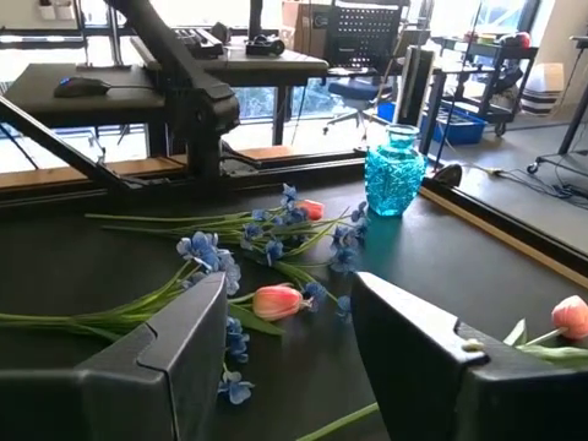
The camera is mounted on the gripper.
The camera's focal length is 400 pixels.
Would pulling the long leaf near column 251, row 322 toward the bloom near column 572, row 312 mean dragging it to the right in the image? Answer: Yes
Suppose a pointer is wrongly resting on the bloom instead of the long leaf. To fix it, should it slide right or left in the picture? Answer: Left
